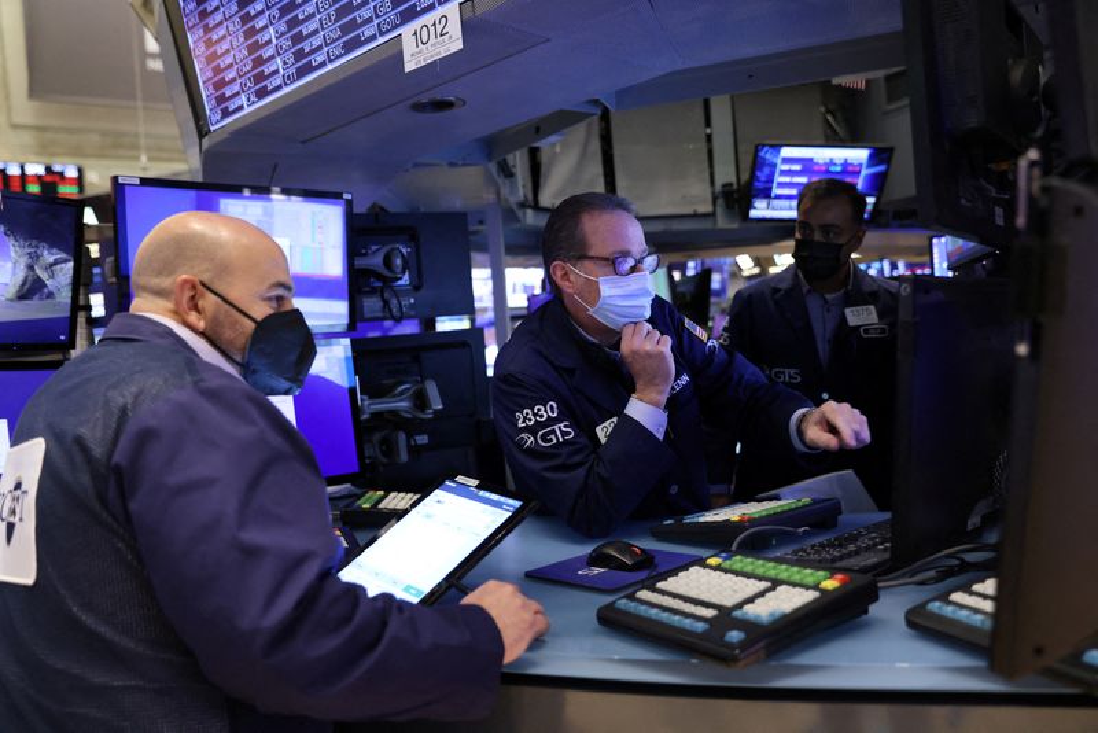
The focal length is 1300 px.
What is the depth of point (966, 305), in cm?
195.6
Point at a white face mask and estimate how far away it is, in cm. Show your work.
Position in the image: (621, 298)
Opposite edges: (577, 299), (655, 295)
Span in pixels = √((655 - 577)² + (299 - 295)²) = 78 px
Physical span ≈ 16.3 cm
Distance from the camera = focal length × physical span / span in pixels = 1300 × 16.3 / 78 = 271.7 cm
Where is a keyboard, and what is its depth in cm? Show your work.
Position in the image: (740, 604)
Opposite edges: (597, 615), (874, 596)
Span in pixels = √((874 - 597)² + (615 - 596)²) = 278 px
Physical span ≈ 39.3 cm
Distance from the camera = focal length × physical span / span in pixels = 1300 × 39.3 / 278 = 183.8 cm
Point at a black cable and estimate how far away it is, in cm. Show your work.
Position in the image: (936, 557)
Opposite edges: (877, 578), (994, 545)
Span in pixels = √((994 - 877)² + (578 - 545)²) = 122 px
Physical span ≈ 18.9 cm
Distance from the camera = focal length × physical span / span in pixels = 1300 × 18.9 / 122 = 201.4 cm
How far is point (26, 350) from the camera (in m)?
2.523
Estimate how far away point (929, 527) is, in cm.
201.4
